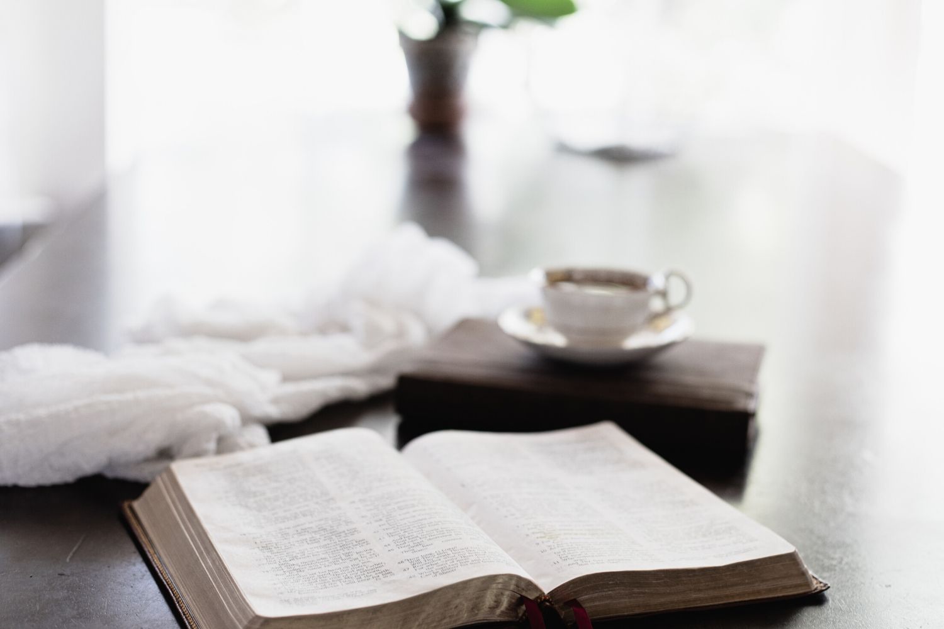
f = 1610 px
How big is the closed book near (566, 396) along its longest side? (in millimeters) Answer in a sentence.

My estimate is 224 mm.

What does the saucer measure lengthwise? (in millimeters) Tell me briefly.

close to 124 mm

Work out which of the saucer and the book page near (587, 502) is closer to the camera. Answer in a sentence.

The book page is closer to the camera.

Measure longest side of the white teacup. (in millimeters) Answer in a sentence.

I make the white teacup about 94 mm.

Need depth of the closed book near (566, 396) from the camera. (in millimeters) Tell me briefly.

995 mm from the camera.

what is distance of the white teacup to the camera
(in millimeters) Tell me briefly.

Somewhere near 1026 mm.

